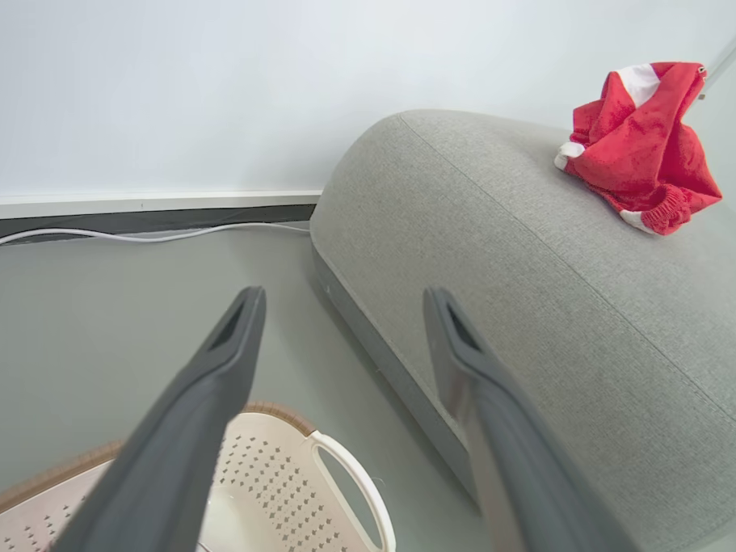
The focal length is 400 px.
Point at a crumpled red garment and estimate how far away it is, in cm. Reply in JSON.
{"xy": [637, 153], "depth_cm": 35.7}
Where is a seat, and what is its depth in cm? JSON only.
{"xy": [540, 323], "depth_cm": 32.9}
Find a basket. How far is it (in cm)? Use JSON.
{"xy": [298, 494], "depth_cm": 33.2}
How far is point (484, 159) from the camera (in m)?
0.396
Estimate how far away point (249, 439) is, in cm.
33.1
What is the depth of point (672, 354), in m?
0.287
